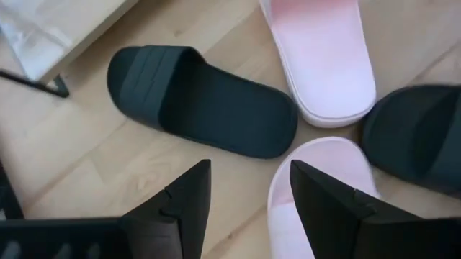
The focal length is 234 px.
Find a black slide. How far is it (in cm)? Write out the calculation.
Pixel: (202, 108)
Edge pixels: (189, 139), (212, 66)
Apparent size = sqrt((212 - 189)**2 + (139 - 66)**2) = 77 px
True size ~ 8.8 cm
Distance = focal length * true size / apparent size = 234 * 8.8 / 77 = 26.7 cm
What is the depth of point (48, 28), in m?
0.307
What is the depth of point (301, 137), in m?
0.253
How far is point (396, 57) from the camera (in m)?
0.252
